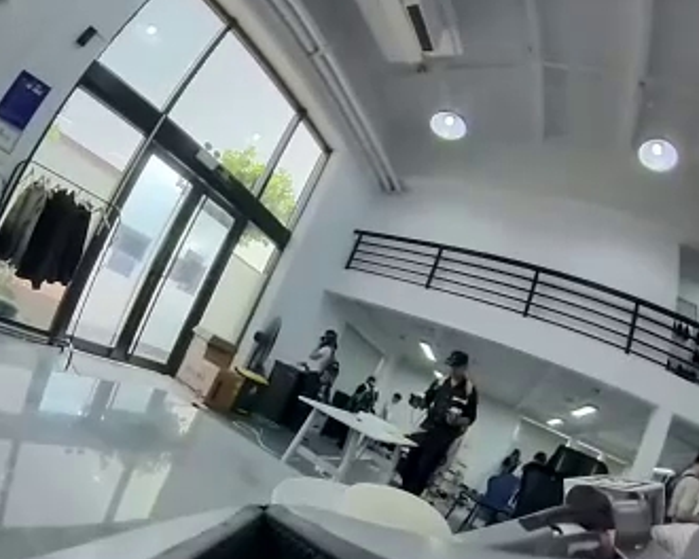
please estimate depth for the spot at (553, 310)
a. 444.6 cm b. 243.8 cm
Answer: a. 444.6 cm
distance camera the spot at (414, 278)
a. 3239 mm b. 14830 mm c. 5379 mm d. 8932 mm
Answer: c. 5379 mm
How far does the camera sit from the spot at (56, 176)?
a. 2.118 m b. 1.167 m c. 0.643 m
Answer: a. 2.118 m
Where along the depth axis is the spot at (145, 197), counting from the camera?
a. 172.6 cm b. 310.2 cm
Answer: b. 310.2 cm
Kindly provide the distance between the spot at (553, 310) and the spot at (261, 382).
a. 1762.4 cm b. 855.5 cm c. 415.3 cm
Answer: c. 415.3 cm
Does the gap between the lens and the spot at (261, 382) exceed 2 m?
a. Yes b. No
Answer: a. Yes
